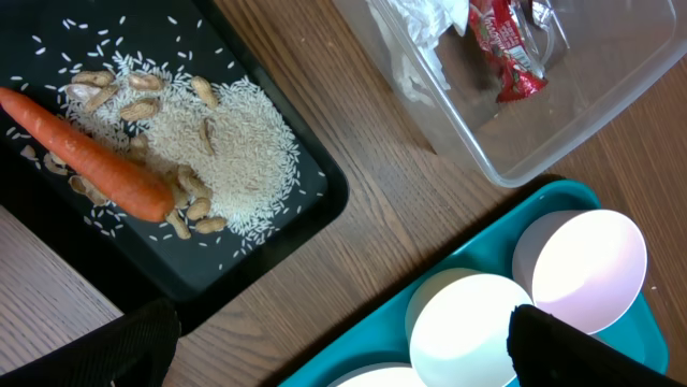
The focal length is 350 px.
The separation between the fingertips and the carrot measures 20.6 centimeters.
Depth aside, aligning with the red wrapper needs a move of 11.4 centimeters to the right and 7.9 centimeters up.
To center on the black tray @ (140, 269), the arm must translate left.
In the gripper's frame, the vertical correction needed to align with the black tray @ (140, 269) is 10.5 centimeters down.
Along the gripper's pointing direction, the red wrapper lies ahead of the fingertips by 22.5 centimeters.
